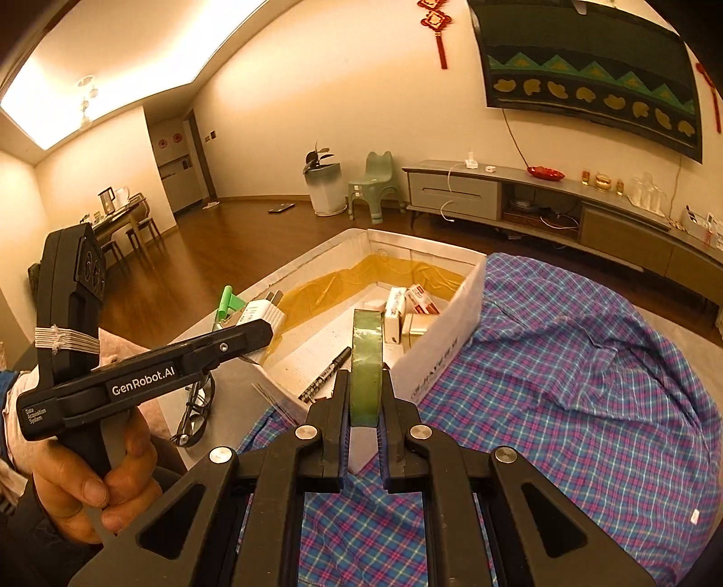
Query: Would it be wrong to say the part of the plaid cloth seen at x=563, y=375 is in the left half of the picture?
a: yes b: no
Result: a
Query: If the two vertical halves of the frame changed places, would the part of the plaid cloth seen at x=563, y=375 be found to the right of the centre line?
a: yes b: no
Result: b
